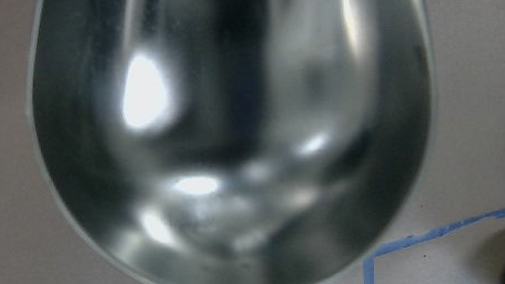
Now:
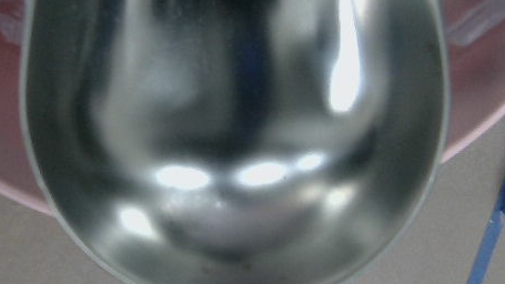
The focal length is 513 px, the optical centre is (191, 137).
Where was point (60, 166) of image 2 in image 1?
moved
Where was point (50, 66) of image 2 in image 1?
moved
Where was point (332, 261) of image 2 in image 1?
moved
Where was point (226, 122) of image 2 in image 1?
moved
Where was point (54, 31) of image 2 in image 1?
moved
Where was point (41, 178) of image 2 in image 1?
moved
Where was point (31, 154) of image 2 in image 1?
moved
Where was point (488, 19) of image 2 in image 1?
out of view
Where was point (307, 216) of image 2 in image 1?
moved
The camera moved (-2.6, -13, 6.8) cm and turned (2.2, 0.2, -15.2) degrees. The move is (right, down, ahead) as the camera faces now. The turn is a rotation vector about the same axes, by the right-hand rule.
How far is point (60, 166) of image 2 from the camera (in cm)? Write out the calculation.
Same point in image 1: it moved, so can't triangulate
Estimated depth ≈ 11.3 cm
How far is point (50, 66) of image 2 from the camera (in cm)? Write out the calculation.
Same point in image 1: it moved, so can't triangulate
Estimated depth ≈ 11.8 cm
